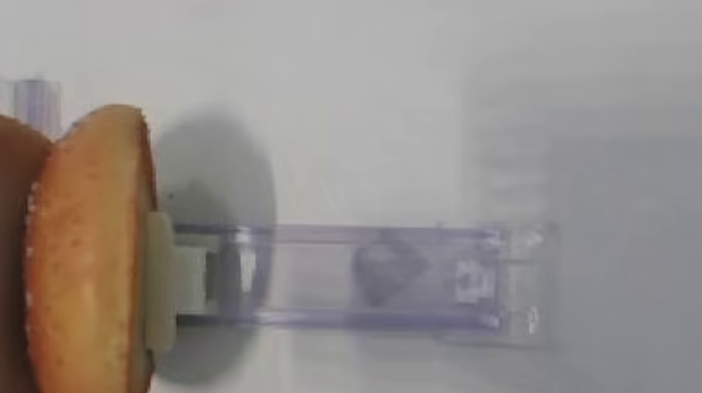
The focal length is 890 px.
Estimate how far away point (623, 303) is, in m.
0.284
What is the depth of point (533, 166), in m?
0.285
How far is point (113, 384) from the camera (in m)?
0.211
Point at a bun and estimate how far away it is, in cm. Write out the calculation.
Position in the image: (94, 197)
Opposite edges: (27, 276), (145, 279)
Size in the image = sqrt((145 - 27)**2 + (279 - 276)**2) = 118 px
Physical size ~ 2.9 cm
Distance = focal length * physical size / size in the image = 890 * 2.9 / 118 = 21.9 cm
